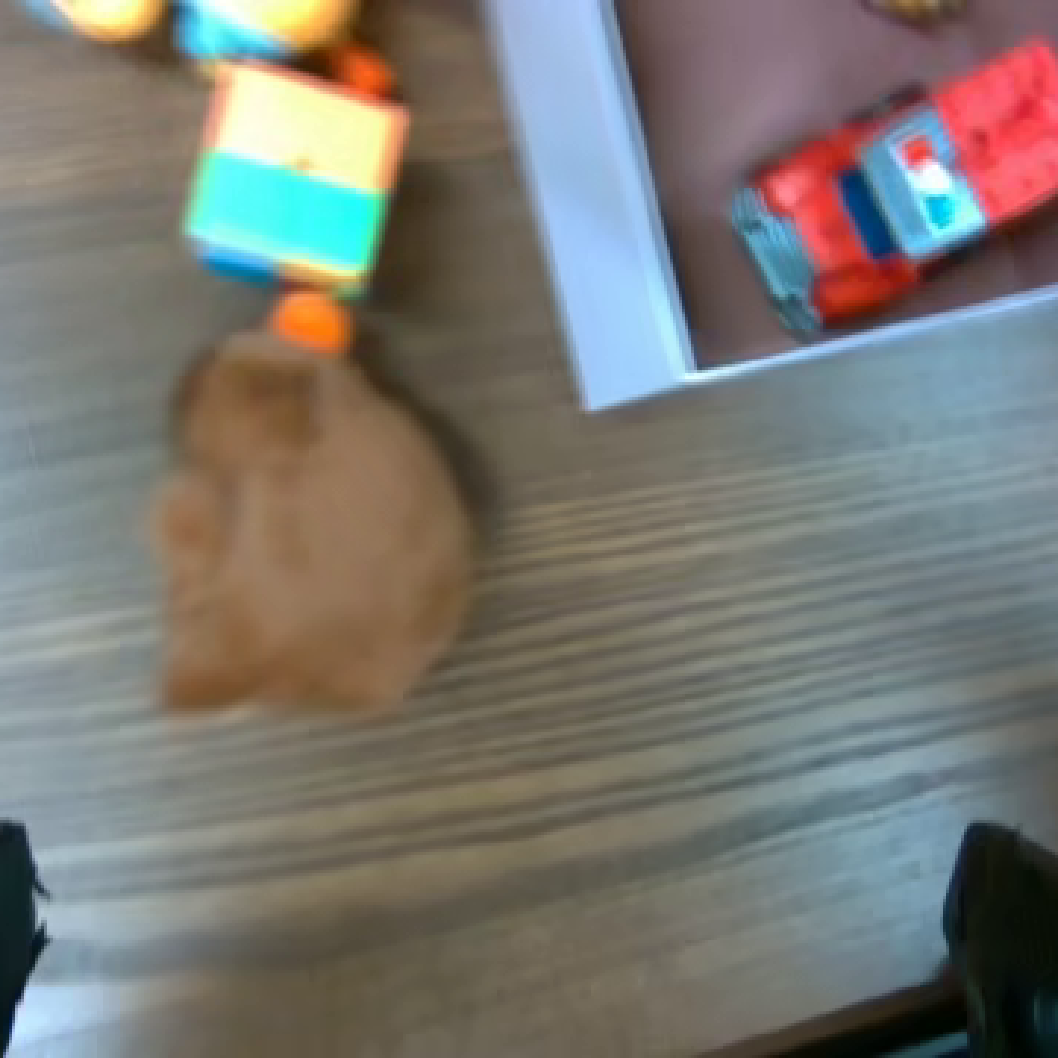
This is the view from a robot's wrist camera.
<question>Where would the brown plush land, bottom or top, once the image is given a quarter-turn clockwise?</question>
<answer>top</answer>
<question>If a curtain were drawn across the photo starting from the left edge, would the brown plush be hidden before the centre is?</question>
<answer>yes</answer>
